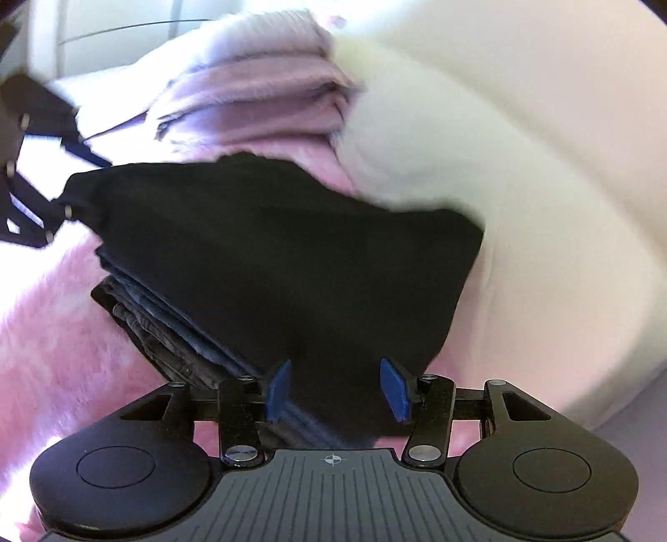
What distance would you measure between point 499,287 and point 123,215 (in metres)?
0.391

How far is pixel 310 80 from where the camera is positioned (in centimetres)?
58.1

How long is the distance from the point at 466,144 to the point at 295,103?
17.34 inches

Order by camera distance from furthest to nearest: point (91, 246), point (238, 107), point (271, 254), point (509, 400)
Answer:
point (238, 107) > point (91, 246) > point (271, 254) > point (509, 400)

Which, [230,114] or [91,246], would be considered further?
[230,114]

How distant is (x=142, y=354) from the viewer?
291mm

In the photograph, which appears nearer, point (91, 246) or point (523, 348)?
point (523, 348)

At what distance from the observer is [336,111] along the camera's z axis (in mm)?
662

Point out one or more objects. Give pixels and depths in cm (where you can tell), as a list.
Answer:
- white cushion [500,188]: 32.7 cm
- black garment [271,259]: 23.2 cm
- jeans [166,329]

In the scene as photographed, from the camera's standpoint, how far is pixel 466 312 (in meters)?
0.338

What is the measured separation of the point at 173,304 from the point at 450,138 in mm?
422

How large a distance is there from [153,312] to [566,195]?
1.467 ft

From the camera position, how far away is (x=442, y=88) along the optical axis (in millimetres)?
450

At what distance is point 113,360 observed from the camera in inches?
11.39

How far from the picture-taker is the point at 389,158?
49.1 cm

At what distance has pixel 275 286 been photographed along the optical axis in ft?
0.670

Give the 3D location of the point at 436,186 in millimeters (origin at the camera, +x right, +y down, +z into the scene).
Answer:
(150, -142, 397)

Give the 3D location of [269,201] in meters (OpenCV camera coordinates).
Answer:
(-0.057, -0.086, 0.292)
